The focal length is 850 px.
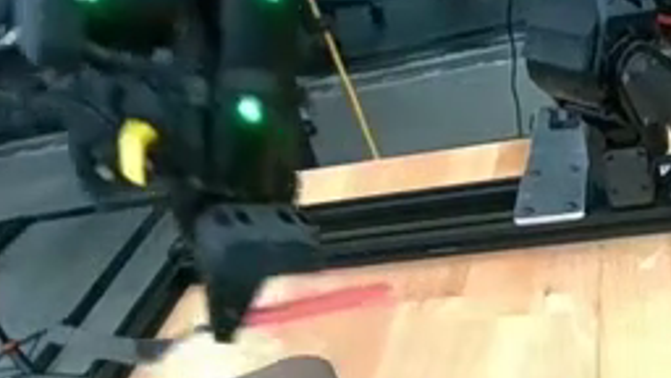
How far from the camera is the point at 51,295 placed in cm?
275.7

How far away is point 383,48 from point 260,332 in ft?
10.05

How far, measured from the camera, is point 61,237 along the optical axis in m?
3.14

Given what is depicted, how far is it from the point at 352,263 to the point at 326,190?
136mm

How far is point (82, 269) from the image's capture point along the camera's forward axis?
2866 millimetres

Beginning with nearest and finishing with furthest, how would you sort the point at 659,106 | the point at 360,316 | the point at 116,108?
the point at 116,108 < the point at 659,106 < the point at 360,316

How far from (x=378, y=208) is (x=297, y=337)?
0.473 ft

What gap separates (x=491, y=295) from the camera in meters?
0.57

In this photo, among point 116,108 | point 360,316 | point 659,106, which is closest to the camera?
point 116,108

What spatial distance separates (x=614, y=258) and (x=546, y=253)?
1.97 inches

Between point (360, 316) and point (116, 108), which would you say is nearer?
point (116, 108)

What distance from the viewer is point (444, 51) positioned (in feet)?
11.51

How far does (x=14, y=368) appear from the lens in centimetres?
243.6

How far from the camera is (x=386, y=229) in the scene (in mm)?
668

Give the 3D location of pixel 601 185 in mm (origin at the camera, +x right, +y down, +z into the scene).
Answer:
(187, -3, 585)

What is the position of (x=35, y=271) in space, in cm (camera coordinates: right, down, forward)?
(-101.0, 28.7, 295.8)

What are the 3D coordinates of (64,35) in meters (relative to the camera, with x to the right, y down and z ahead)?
(-0.117, -0.065, 0.388)

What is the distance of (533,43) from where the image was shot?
549 mm

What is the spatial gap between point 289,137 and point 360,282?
0.23m

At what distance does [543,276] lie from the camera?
22.30 inches

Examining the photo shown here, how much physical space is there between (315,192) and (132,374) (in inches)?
9.63

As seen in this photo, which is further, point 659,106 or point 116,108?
point 659,106
